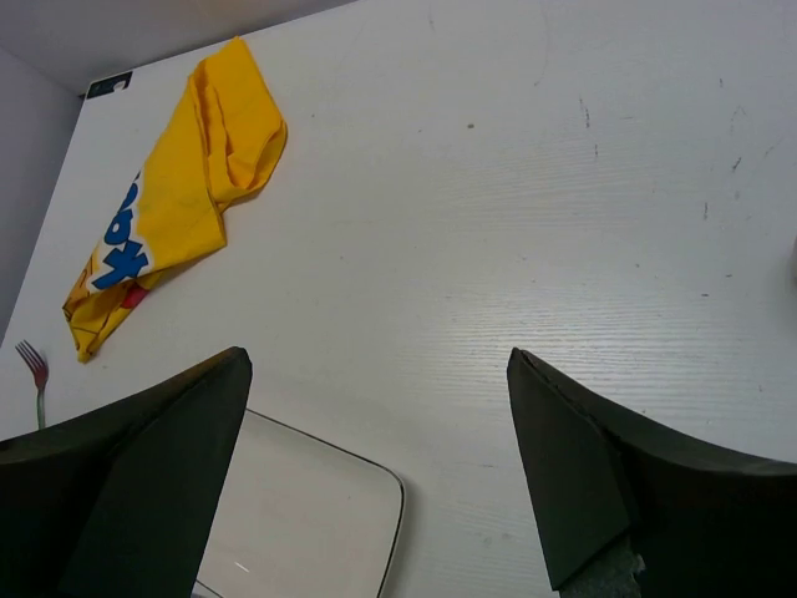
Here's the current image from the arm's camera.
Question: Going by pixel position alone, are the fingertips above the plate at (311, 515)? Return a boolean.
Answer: true

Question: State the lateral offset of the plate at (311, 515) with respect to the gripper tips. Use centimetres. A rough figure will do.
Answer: left 7 centimetres

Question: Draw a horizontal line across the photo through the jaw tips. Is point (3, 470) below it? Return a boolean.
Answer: true

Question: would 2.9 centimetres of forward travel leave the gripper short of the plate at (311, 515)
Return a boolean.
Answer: true

